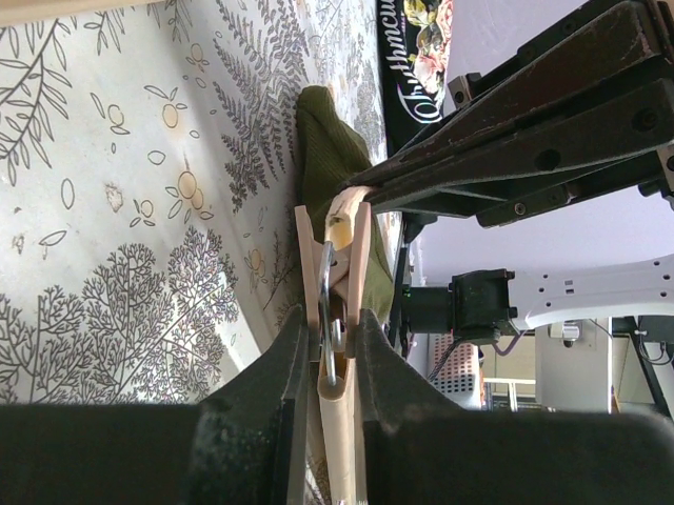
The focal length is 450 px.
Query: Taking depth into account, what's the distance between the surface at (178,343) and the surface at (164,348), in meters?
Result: Approximately 0.008 meters.
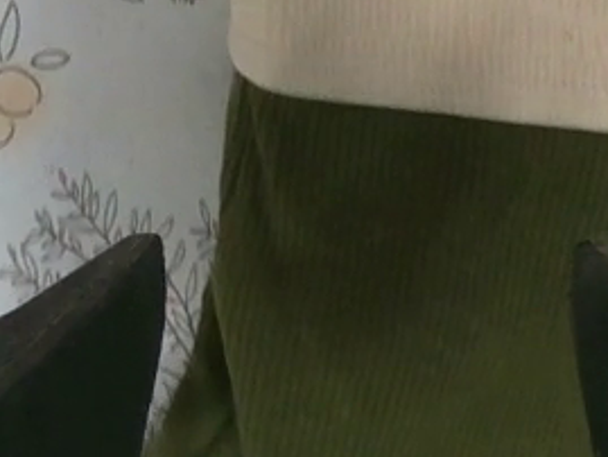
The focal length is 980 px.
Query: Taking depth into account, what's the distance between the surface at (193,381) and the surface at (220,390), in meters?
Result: Approximately 0.006 meters.
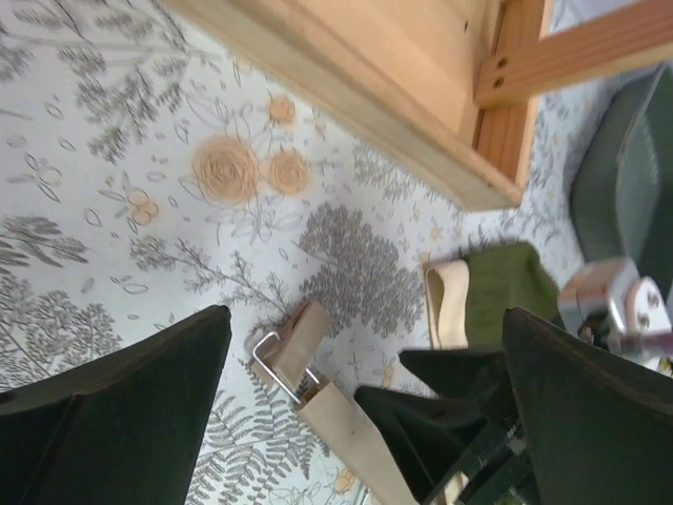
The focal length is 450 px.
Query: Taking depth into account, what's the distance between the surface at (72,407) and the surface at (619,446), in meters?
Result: Approximately 0.093 meters.
